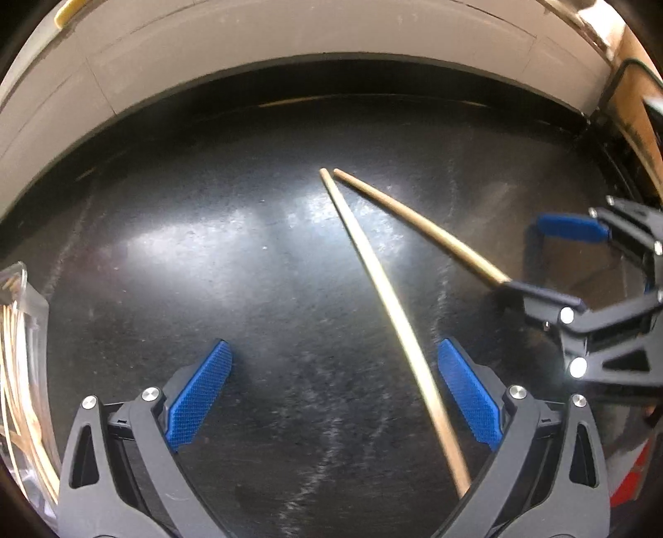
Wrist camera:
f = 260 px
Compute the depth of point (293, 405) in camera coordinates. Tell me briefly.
The camera's distance to point (293, 405) comes out to 10cm.
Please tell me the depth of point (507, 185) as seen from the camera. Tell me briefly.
The camera depth at point (507, 185) is 15cm.
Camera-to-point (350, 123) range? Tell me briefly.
The camera depth at point (350, 123) is 17cm.
